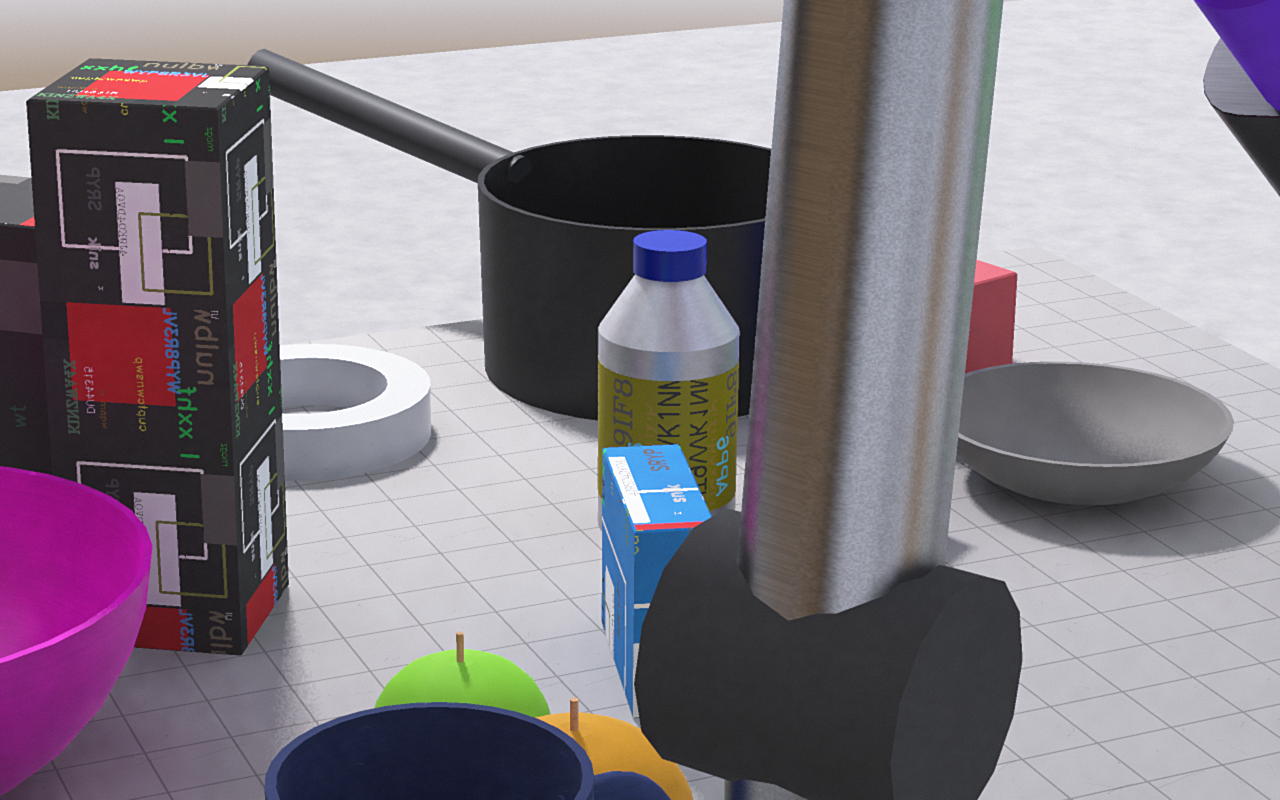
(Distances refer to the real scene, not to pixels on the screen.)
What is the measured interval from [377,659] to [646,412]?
160mm

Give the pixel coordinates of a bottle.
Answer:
(671, 365)

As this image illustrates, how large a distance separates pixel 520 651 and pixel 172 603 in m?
0.133

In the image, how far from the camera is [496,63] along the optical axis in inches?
220.94

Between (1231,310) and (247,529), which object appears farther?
(1231,310)

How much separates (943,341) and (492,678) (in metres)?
0.318

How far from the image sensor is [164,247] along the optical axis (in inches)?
38.66

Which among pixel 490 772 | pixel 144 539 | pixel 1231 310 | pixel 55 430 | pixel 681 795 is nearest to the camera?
pixel 490 772

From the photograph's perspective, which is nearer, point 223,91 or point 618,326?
point 223,91

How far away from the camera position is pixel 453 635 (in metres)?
1.054

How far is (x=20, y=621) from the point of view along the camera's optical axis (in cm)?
99.5

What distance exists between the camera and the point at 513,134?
5075mm

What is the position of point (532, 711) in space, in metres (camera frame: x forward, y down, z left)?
(0.897, 0.102, 0.035)

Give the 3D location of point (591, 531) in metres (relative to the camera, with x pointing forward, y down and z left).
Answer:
(1.152, 0.056, 0.020)

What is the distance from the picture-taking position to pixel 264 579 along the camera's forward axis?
3.475 feet

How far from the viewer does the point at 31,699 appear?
86.4 centimetres

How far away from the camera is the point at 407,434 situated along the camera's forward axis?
1.225 m

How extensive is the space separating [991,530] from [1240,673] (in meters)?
0.157
